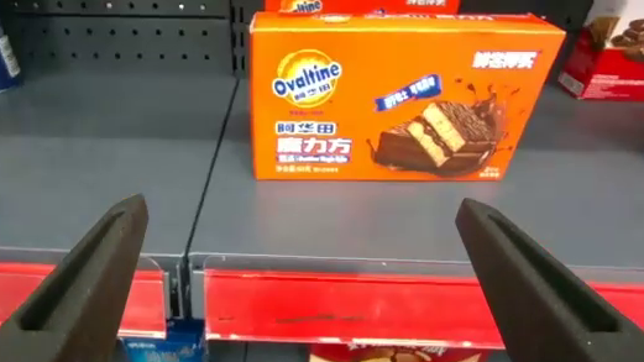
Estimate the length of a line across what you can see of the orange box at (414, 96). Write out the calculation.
Real span ≈ 17.6 cm
Edge pixels: (252, 95), (537, 98)
Span in the image = √((537 - 252)² + (98 - 95)²) = 285 px
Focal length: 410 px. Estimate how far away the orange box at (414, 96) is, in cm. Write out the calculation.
Depth = focal length · real span / span in the image = 410 · 17.6 / 285 = 25.3 cm
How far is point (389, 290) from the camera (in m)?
0.23
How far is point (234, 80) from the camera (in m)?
0.42
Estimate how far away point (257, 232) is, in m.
0.24
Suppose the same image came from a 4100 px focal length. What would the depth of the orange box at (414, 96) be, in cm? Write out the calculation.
Depth = focal length · real span / span in the image = 4100 · 17.6 / 285 = 253.2 cm
